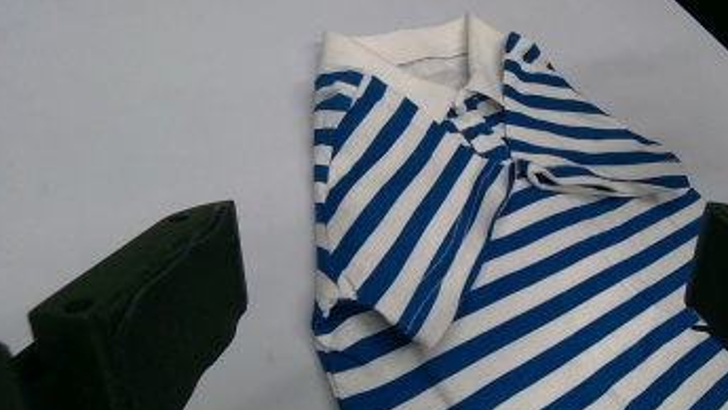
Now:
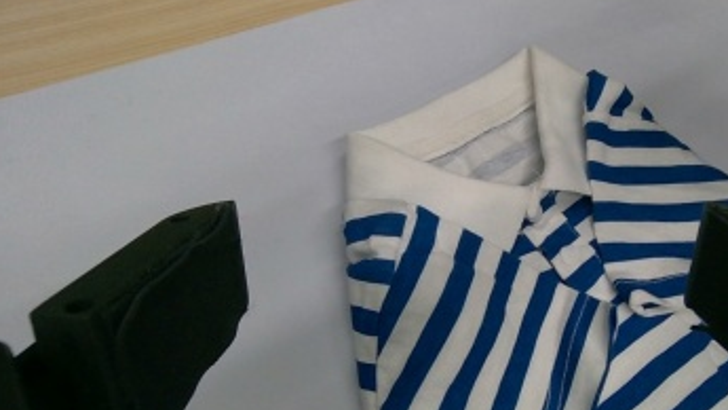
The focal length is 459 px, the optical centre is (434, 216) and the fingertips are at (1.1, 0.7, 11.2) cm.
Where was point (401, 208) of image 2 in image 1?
[360, 70]
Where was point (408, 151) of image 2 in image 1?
[369, 54]
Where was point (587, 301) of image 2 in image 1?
[494, 165]
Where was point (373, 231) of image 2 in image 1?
[337, 78]
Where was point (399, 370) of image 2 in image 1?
[347, 170]
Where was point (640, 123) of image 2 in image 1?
[545, 70]
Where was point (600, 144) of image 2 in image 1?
[513, 77]
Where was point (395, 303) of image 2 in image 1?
[348, 125]
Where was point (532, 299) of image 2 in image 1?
[453, 157]
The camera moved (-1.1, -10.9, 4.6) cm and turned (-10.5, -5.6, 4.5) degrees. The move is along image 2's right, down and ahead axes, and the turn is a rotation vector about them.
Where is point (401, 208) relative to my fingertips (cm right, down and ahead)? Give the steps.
In image 1: (360, 70)
Lens distortion: small
Corrected for the turn = (360, 70) rotated by (10.5, 5.6, -4.5) degrees = (386, -22)
Shift in y = -22 − 208 = -230 px
Pixels from centre = -22 − 216 = -238 px
Depth = (focal length × move down − pixels from centre × move ahead) ÷ shift = (459 × (-10.9) − (-238) × 4.6) ÷ (-230) = (-5003.1 − (-1094.8)) ÷ (-230) = -3908.3 ÷ (-230) = 17.0 cm
Right of the camera = (x − centre x) × depth ÷ focal length = (401 − 434) × 17.0 ÷ 459 = -1.2 cm
Down from the camera = (y − centre y) × depth ÷ focal length = (208 − 216) × 17.0 ÷ 459 = -0.3 cm
Offset = (right, down, depth) − fingertips = (-1.2, -0.3, 17.0) − (1.1, 0.7, 11.2) = (-2.3, -1.0, 5.8) cm
Would closing now pinch that exact spot? no
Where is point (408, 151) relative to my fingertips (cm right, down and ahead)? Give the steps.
In image 1: (369, 54)
Lens distortion: small
Corrected for the turn = (369, 54) rotated by (10.5, 5.6, -4.5) degrees = (394, -41)
Shift in y = -41 − 151 = -192 px
Pixels from centre = -41 − 216 = -257 px
Depth = (focal length × move down − pixels from centre × move ahead) ÷ shift = (459 × (-10.9) − (-257) × 4.6) ÷ (-192) = (-5003.1 − (-1182.2)) ÷ (-192) = -3820.9 ÷ (-192) = 19.9 cm
Right of the camera = (x − centre x) × depth ÷ focal length = (408 − 434) × 19.9 ÷ 459 = -1.1 cm
Down from the camera = (y − centre y) × depth ÷ focal length = (151 − 216) × 19.9 ÷ 459 = -2.8 cm
Offset = (right, down, depth) − fingertips = (-1.1, -2.8, 19.9) − (1.1, 0.7, 11.2) = (-2.2, -3.5, 8.7) cm
Would closing now pinch that exact spot? no
